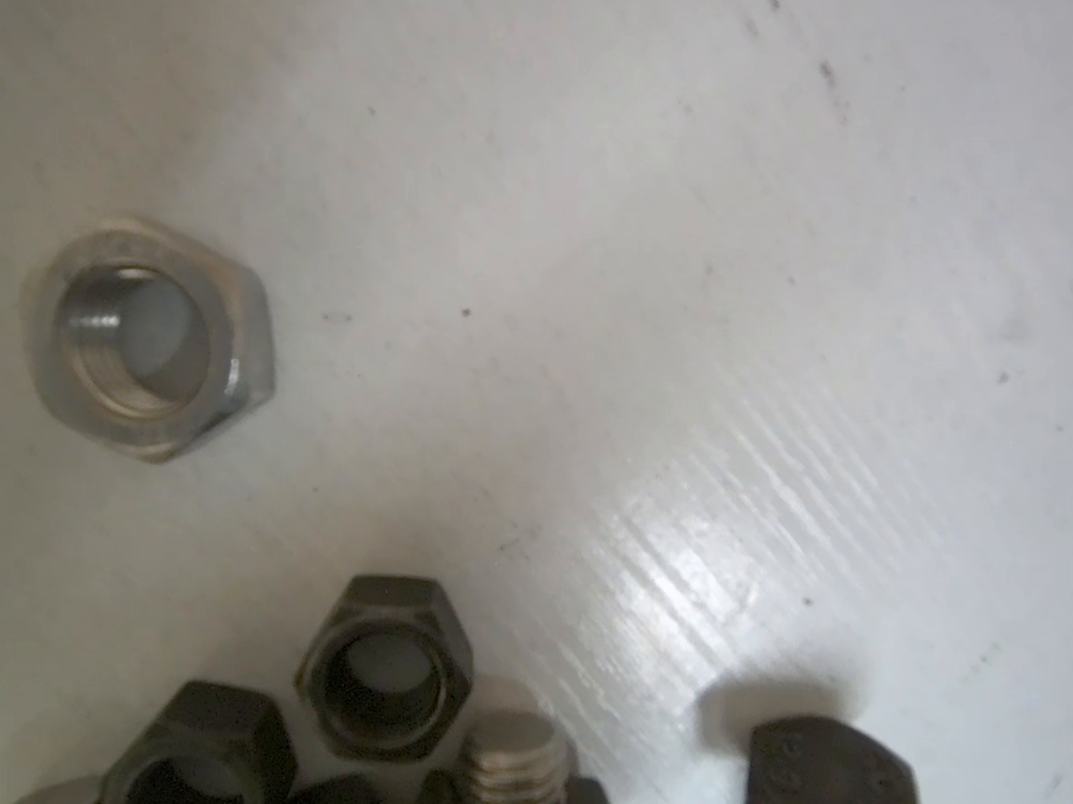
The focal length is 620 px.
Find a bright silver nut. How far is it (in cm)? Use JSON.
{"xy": [143, 313], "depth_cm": 7.4}
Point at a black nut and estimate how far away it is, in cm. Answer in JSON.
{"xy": [199, 782], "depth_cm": 8.5}
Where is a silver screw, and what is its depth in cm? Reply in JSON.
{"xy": [515, 767], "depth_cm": 7.4}
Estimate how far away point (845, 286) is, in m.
0.082
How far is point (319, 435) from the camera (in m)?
0.081
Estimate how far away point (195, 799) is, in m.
0.085
